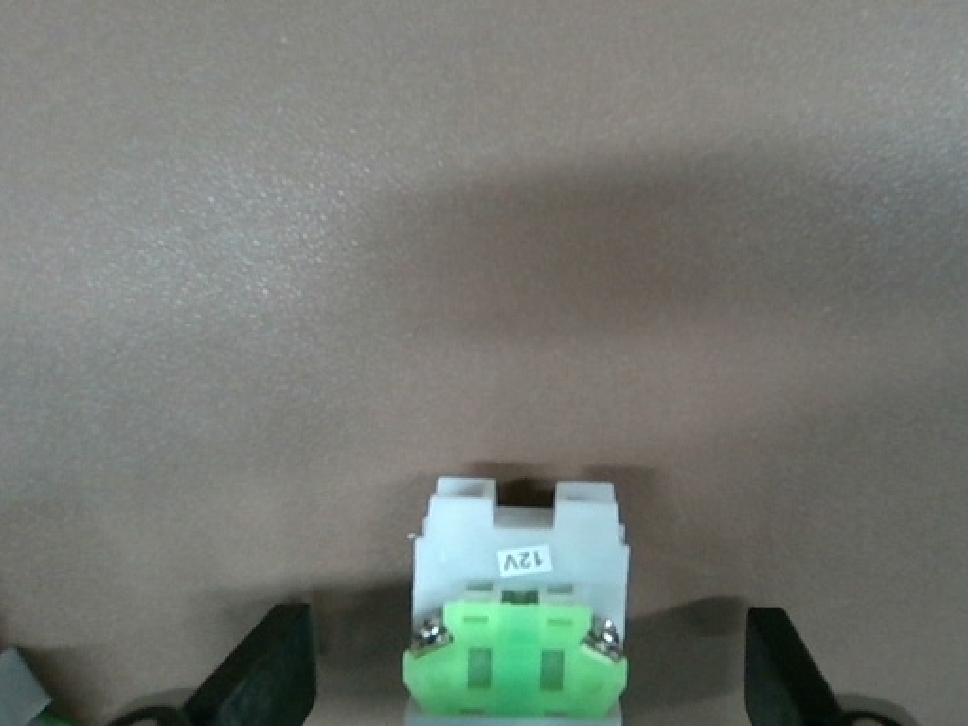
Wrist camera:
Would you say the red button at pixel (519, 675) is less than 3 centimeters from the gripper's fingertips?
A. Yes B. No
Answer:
B
